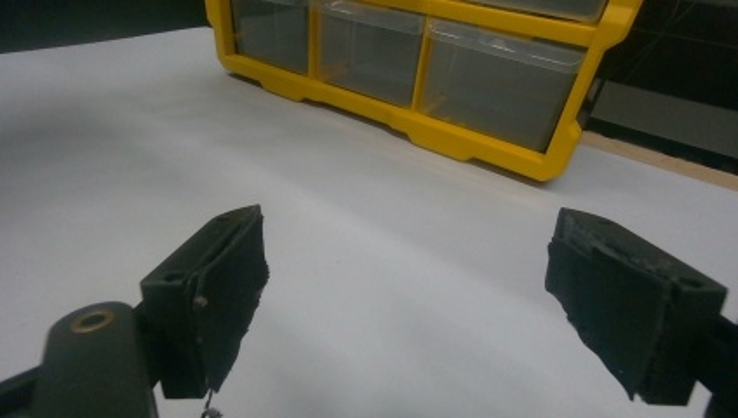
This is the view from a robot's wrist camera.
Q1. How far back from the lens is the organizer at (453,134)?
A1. 32.0 centimetres.

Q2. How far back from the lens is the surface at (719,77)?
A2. 107.3 centimetres.

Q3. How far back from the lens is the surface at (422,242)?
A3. 24.0 centimetres.

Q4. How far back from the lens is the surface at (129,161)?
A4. 28.7 centimetres.

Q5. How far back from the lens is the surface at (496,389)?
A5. 16.5 centimetres.

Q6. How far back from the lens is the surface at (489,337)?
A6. 18.7 centimetres.

